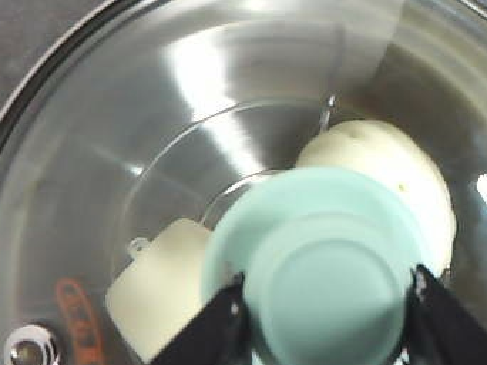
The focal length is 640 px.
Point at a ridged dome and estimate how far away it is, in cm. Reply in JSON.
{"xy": [386, 163], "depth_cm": 17.5}
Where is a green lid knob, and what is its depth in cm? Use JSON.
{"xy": [326, 257], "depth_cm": 10.6}
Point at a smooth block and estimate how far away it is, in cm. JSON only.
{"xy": [157, 291], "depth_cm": 17.0}
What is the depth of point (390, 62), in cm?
17.2
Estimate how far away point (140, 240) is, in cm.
17.3
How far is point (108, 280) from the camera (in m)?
0.169
